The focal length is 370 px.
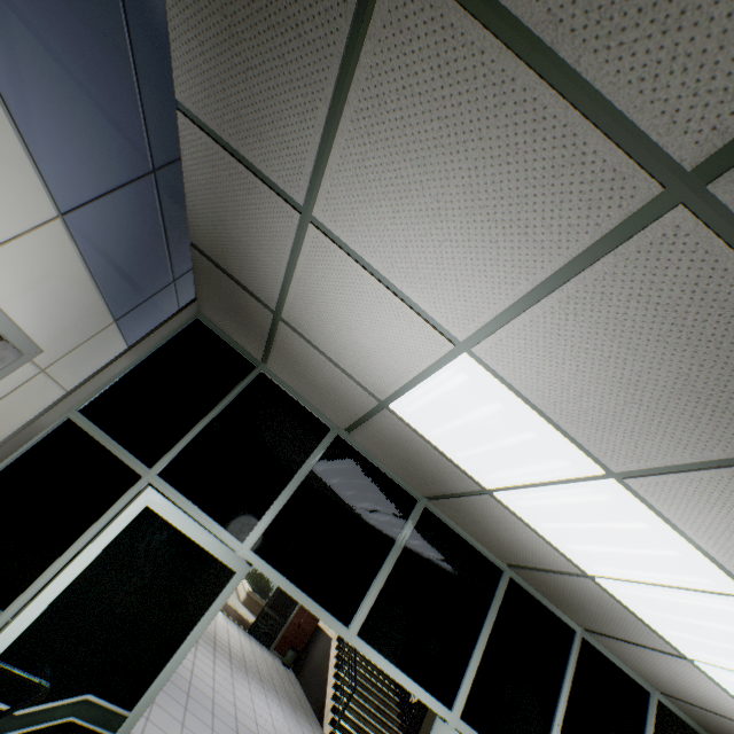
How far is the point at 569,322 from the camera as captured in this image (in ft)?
4.57

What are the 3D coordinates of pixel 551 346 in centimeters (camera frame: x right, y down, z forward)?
(76, -8, 152)

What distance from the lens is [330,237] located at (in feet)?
5.94

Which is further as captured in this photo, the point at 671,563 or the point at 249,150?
the point at 671,563

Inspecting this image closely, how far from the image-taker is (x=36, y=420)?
252 centimetres

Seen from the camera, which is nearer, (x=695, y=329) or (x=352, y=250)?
(x=695, y=329)

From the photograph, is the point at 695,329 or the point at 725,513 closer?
the point at 695,329

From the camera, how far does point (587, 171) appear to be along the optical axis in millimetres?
1037

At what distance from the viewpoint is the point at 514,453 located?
218 centimetres

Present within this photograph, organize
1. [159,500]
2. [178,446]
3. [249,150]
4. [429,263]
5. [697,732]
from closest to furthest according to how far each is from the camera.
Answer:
[429,263] < [249,150] < [159,500] < [178,446] < [697,732]

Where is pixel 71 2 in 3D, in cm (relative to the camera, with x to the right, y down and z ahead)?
(-95, -117, 118)

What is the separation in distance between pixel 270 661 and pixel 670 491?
14145mm

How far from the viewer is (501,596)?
3414 millimetres

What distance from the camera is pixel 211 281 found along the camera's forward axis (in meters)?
2.84

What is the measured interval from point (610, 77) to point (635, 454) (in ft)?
4.87

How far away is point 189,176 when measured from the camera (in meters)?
2.07

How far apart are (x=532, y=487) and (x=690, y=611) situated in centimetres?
124

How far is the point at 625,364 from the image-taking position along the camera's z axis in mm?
1382

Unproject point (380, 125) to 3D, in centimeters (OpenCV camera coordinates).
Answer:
(5, -84, 128)

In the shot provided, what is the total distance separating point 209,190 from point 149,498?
197cm

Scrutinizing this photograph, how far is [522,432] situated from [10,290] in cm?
263

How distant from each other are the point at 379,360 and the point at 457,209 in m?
1.14

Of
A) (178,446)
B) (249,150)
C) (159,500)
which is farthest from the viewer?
(178,446)
